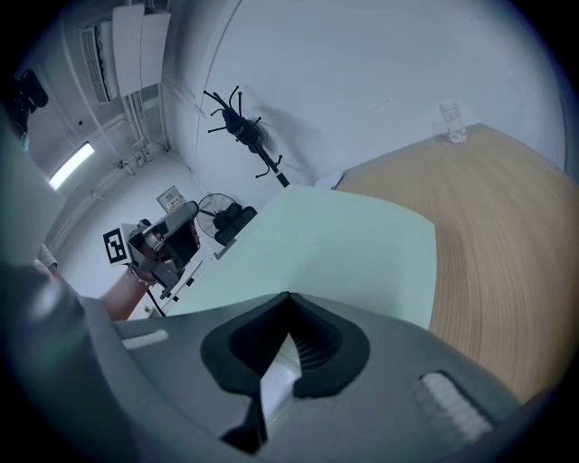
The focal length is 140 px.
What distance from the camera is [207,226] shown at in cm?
209.1

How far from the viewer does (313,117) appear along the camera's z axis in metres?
0.65

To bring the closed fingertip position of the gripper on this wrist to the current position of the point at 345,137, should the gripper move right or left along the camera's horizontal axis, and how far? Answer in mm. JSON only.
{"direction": "right", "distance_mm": 310}

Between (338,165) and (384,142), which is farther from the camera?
(338,165)

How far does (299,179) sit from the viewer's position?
1045 millimetres

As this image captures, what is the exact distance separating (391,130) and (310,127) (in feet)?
1.44

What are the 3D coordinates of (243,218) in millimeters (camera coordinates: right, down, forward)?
(-491, -82, 1436)

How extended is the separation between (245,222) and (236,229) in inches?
4.59

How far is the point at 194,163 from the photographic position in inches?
79.30

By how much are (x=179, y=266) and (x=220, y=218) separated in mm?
1265

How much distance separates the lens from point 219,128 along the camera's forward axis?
2.403ft

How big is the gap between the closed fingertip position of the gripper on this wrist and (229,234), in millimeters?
1371

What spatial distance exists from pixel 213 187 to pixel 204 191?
19.77 inches

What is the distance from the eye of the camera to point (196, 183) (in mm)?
2459

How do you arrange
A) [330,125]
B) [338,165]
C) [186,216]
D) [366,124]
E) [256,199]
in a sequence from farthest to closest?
1. [256,199]
2. [338,165]
3. [330,125]
4. [366,124]
5. [186,216]

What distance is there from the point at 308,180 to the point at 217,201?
1590 millimetres

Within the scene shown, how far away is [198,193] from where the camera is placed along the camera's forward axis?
2521 millimetres

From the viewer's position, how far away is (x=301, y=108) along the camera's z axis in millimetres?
642

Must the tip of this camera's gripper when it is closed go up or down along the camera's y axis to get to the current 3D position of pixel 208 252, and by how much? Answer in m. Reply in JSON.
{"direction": "down", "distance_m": 0.511}

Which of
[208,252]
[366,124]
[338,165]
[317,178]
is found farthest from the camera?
[208,252]

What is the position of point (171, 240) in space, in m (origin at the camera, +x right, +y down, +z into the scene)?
(-0.220, 0.026, 0.208)

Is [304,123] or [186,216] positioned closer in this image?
[186,216]

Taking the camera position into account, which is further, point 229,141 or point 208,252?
point 208,252

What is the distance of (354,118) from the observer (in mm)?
535

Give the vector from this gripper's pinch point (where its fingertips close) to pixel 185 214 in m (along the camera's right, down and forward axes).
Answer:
(-0.170, -0.072, 0.096)

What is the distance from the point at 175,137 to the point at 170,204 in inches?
51.60

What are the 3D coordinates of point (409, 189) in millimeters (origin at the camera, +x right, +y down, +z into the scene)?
(320, -97, 288)
